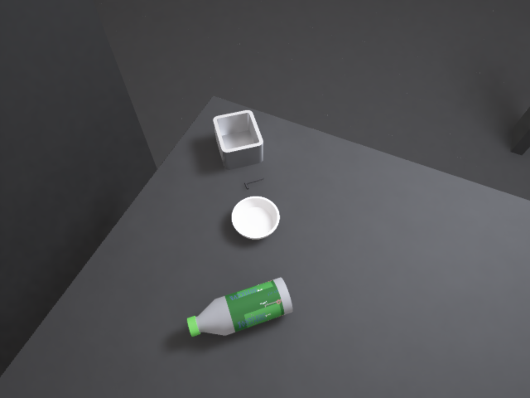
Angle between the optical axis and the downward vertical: 33°
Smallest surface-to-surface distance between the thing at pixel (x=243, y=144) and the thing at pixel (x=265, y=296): 27.7 centimetres
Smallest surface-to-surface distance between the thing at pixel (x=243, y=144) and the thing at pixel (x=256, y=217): 9.6 centimetres
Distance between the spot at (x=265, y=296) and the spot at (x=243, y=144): 37.7 centimetres
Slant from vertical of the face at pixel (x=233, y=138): 89°
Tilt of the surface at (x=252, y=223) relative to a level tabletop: 0°
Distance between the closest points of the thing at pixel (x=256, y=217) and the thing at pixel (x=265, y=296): 8.9 centimetres
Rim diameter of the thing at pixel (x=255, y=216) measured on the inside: 8.5 centimetres
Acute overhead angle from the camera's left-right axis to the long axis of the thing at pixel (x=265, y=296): 19°
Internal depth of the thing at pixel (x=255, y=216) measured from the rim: 2.1 centimetres
